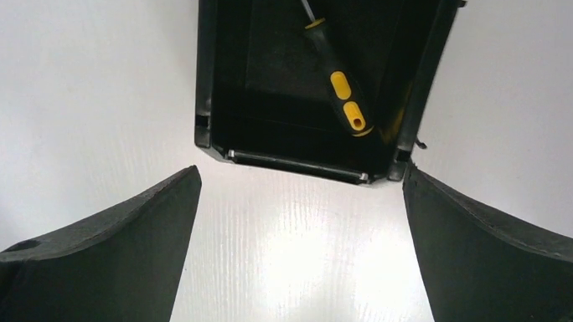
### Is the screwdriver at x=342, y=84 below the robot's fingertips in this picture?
no

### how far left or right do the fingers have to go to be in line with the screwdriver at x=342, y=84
2.7 cm right

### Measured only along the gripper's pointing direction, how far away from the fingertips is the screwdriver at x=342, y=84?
9.4 cm

